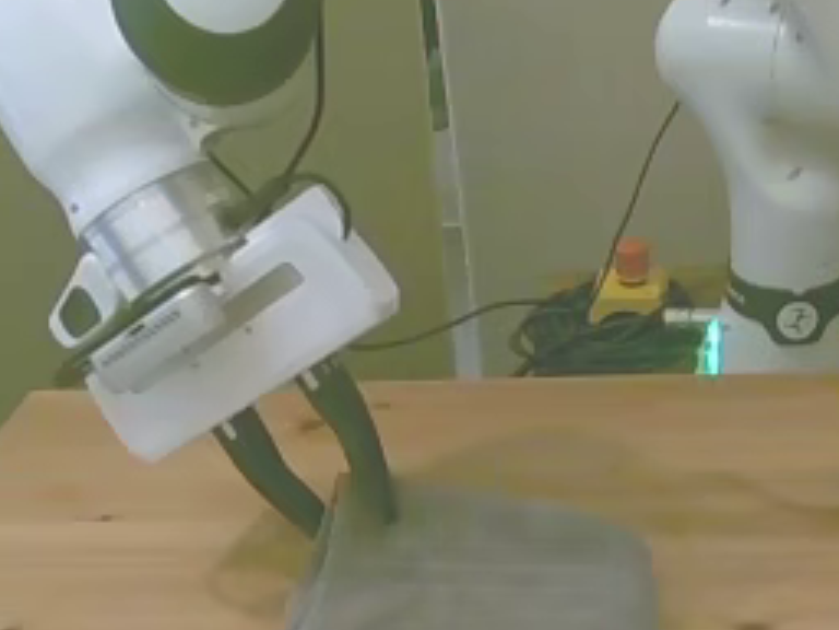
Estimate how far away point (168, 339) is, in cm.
74.0
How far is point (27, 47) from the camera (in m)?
0.669
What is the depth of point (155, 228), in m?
0.689
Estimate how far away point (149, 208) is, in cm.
68.7
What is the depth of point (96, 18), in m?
0.690
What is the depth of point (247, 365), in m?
0.728
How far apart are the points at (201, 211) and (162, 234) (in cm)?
2.5
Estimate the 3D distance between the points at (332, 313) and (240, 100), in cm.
11.9
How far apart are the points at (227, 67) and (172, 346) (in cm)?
18.2
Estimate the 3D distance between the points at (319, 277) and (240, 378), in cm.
8.3
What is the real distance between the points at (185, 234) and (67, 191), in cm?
6.7
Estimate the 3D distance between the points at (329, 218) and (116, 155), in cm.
11.5
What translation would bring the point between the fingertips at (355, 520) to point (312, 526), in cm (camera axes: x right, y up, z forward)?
-2.6, -0.4, 0.2
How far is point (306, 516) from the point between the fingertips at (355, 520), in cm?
2.9
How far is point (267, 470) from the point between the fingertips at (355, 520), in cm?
5.9
